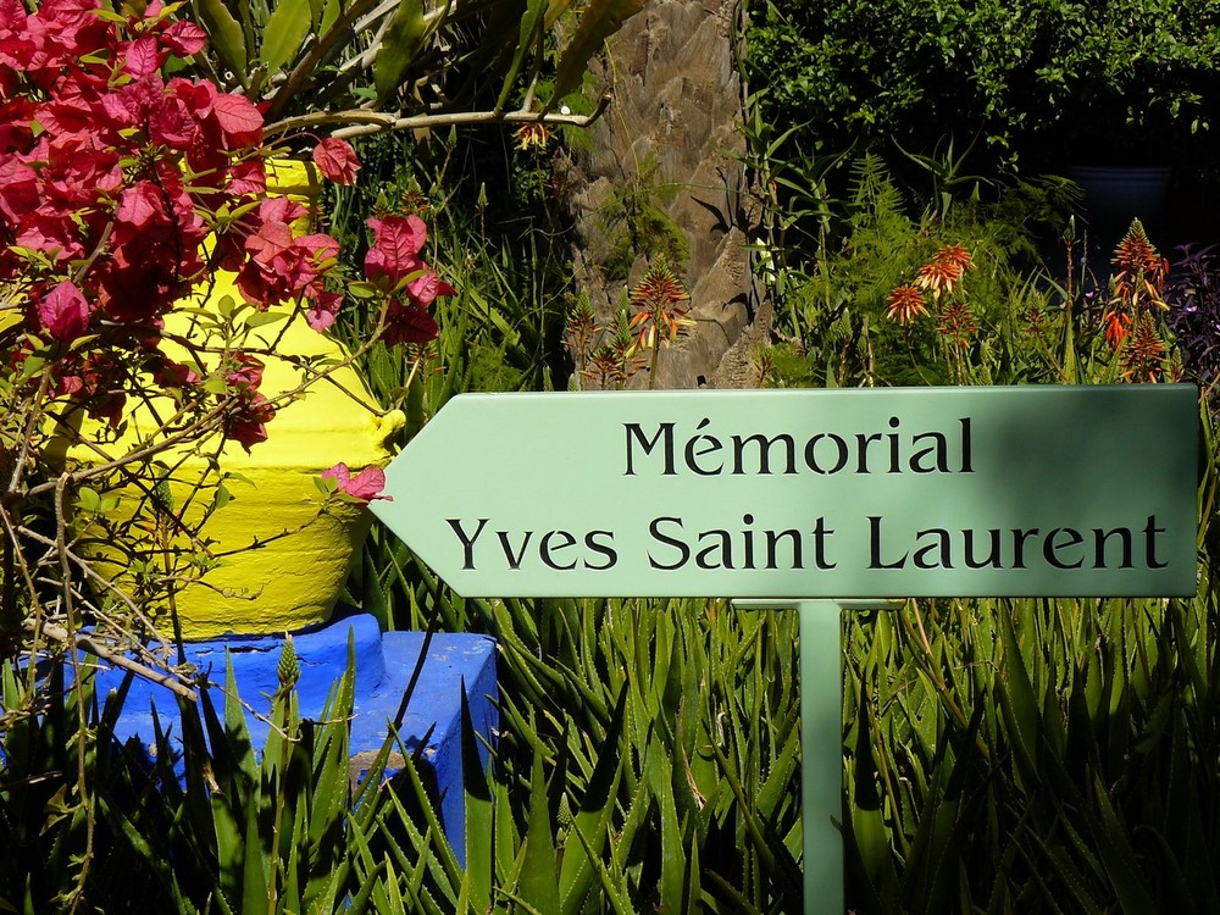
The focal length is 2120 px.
> Does the yellow ceramic pot measure less than 0.3 m from side to side? Yes or no?
no
> How long is it, the yellow ceramic pot? Answer in a sentence.
I make the yellow ceramic pot about 0.71 m.
> I'd like the distance from the camera to the yellow ceramic pot. Answer in a sentence.
I'd say 3.15 m.
